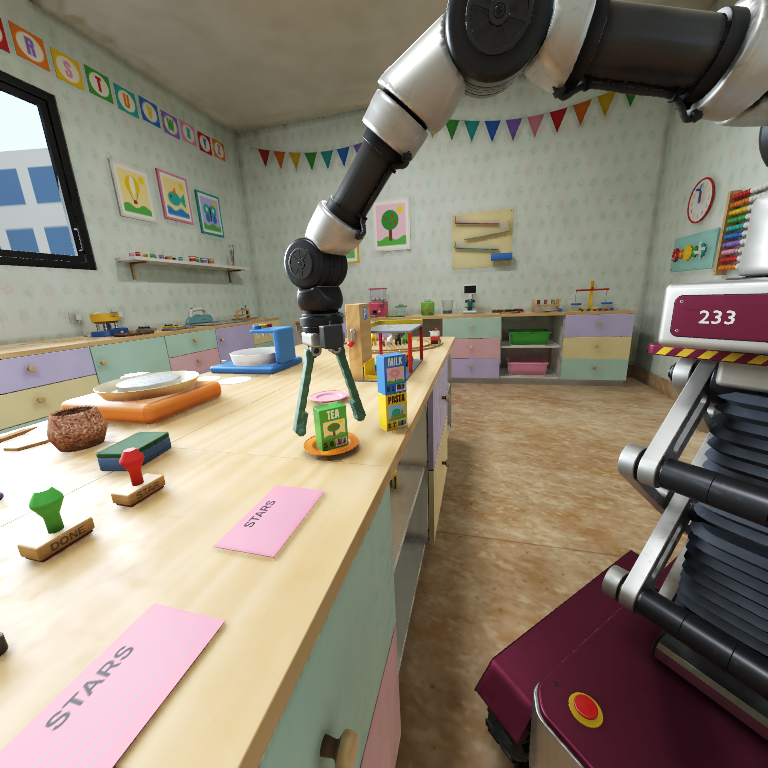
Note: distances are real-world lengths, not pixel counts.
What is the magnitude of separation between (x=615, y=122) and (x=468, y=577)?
3.922 metres

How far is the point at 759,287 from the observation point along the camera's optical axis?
0.364 metres

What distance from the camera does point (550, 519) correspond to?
4.587ft

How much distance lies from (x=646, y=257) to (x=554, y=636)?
367.7 cm

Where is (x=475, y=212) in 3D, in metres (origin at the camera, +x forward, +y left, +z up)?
(3.457, -0.930, 1.744)

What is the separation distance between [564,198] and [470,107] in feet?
4.108

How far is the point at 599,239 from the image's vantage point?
10.682 ft

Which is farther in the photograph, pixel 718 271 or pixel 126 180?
pixel 126 180

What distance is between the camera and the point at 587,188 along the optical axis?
317.9 centimetres

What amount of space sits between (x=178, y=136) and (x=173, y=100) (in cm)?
29.5

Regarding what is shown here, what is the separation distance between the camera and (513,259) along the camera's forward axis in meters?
3.488

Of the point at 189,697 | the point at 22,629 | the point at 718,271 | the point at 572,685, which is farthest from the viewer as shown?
the point at 718,271

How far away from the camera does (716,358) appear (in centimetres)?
44.4

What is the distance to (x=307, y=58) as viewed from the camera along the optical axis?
272.9 cm

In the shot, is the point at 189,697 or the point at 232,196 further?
the point at 232,196

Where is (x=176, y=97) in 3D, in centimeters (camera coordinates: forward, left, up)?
(314.0, 191.6, 264.6)

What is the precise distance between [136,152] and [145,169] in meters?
0.121

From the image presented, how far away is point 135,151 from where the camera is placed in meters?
2.779

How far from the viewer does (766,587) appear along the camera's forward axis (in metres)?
0.477

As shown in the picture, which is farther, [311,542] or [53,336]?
[53,336]

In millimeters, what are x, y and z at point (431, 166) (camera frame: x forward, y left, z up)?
(3465, -484, 2217)

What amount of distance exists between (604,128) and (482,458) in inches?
127.72

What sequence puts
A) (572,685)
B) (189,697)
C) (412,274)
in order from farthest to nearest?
(412,274), (572,685), (189,697)
